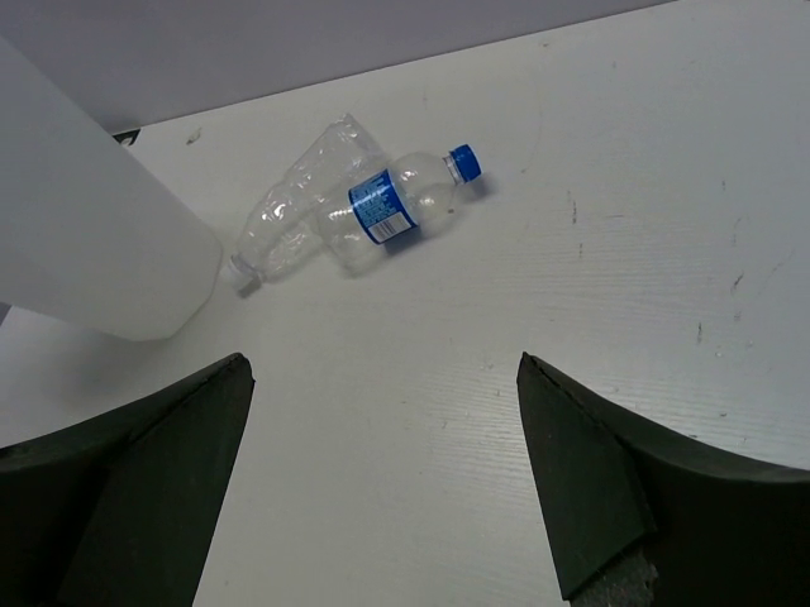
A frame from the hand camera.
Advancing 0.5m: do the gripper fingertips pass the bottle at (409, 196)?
Yes
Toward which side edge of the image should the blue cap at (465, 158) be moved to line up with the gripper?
Left
